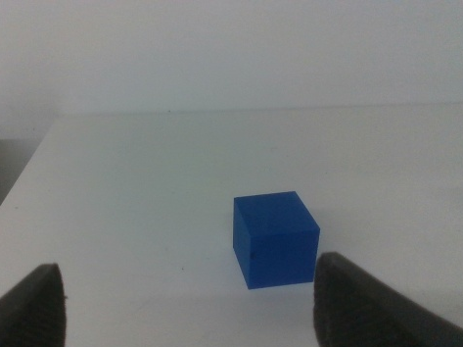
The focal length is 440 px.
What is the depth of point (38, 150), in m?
0.56
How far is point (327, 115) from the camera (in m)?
0.61
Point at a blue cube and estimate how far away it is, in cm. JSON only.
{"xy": [274, 225], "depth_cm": 31.2}
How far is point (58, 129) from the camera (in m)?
0.62
